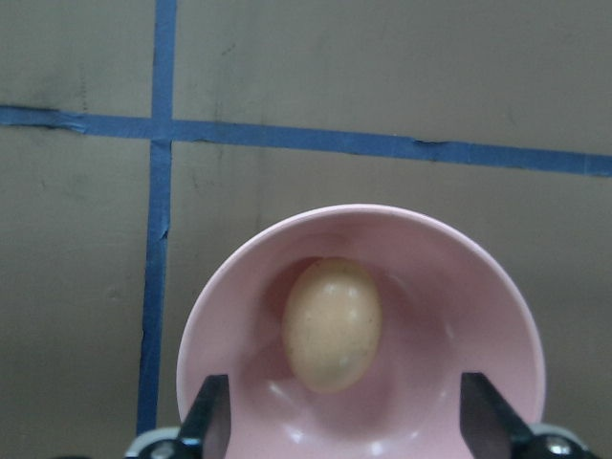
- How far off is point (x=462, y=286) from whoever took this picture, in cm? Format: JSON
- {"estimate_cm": 17.8}
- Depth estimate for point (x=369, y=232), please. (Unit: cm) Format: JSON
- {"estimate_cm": 18.0}
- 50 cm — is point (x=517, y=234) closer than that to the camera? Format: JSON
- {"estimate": true}
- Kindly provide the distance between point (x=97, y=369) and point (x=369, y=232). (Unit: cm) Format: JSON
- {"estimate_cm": 15.5}
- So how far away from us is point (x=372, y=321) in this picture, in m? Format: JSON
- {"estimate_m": 0.186}
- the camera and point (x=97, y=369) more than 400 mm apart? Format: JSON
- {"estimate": false}
